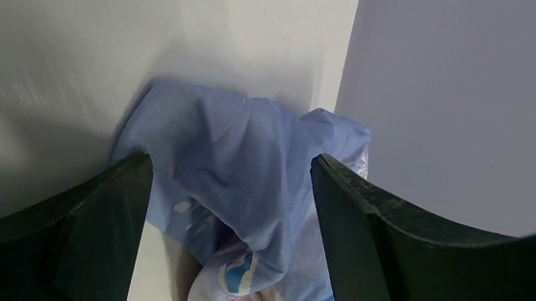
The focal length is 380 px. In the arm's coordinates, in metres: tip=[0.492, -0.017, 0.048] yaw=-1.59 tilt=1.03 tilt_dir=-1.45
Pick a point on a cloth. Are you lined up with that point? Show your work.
Cloth: pixel (233, 155)
Spot straight below the gripper: (182, 136)
Gap right in the picture: about 0.012 m
Gap up in the picture: about -0.014 m
Picture right, in the arm's axes = (cos(yaw), sin(yaw)) = (cos(-1.59), sin(-1.59)) = (-0.019, -1.000)
Picture up, in the arm's axes = (-sin(yaw), cos(yaw)) = (1.000, -0.019)
Move = gap right * picture right + gap up * picture up = 0.012 * (-0.019, -1.000) + (-0.014) * (1.000, -0.019) = (-0.014, -0.012) m
New position = tip + move = (0.492, -0.017) + (-0.014, -0.012) = (0.478, -0.029) m
Distance to move = sqrt((-0.014)^2 + (-0.012)^2) = 0.018 m
Lined up (within 0.02 m)? 0.018 < 0.02, so yes
